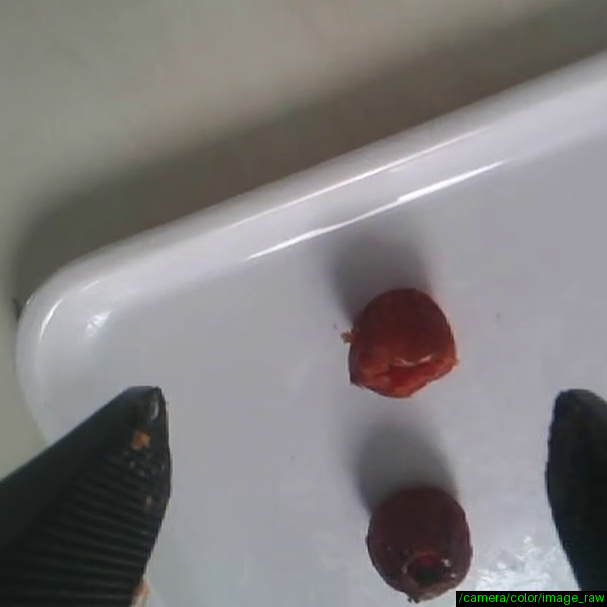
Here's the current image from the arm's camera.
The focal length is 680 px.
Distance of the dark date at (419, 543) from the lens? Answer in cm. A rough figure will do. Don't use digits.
Eighteen centimetres

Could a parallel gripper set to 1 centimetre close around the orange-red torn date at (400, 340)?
No

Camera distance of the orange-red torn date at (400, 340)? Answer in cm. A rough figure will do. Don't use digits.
Sixteen centimetres

